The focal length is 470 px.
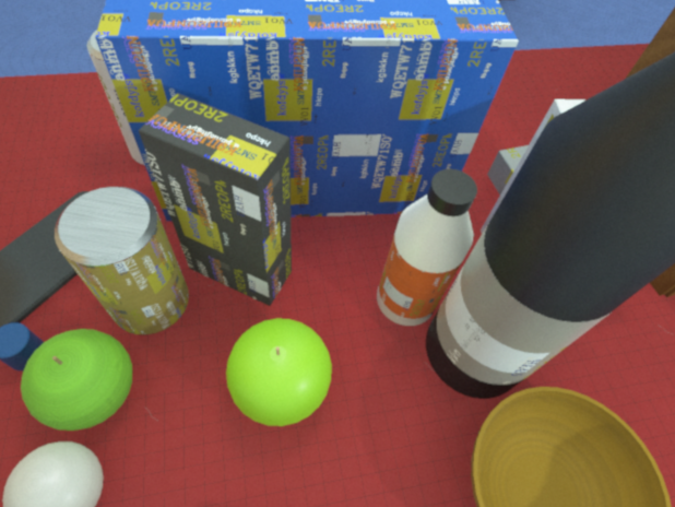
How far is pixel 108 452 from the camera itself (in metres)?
0.35

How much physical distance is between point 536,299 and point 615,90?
0.11 m

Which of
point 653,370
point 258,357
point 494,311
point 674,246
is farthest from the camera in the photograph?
point 653,370

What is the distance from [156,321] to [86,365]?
71mm

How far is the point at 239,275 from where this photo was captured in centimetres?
40.3

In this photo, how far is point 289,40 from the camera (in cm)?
31.6

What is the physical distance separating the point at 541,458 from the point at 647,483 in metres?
0.07

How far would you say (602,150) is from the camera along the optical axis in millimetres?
197

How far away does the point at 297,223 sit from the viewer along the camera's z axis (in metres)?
0.48

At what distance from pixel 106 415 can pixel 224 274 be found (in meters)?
0.14

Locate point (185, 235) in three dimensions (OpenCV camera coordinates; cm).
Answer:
(-12.5, -1.5, 38.8)

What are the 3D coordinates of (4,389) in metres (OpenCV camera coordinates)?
(-0.262, 0.107, 0.371)

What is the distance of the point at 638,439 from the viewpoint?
33.8 centimetres

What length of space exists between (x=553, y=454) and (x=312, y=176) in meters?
0.30

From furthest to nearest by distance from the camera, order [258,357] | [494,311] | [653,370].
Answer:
[653,370], [258,357], [494,311]

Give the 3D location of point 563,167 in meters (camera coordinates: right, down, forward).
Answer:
(0.100, -0.038, 0.210)

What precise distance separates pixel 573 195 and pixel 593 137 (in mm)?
25

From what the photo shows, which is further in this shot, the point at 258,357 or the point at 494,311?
the point at 258,357

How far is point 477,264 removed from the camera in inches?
11.67

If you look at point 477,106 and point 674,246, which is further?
point 477,106

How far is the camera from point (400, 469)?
1.185ft

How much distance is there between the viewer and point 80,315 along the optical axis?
0.41 metres

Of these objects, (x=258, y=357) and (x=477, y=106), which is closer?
(x=258, y=357)
